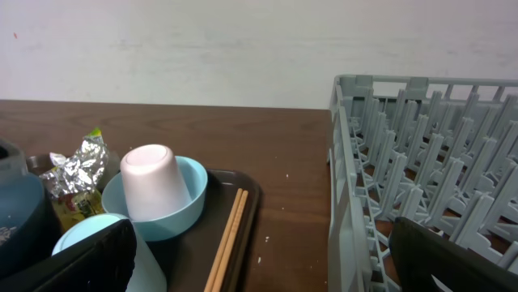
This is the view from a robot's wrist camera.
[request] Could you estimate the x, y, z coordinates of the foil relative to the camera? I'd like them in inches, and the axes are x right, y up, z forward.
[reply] (-9.5, -1.7, 13.5)
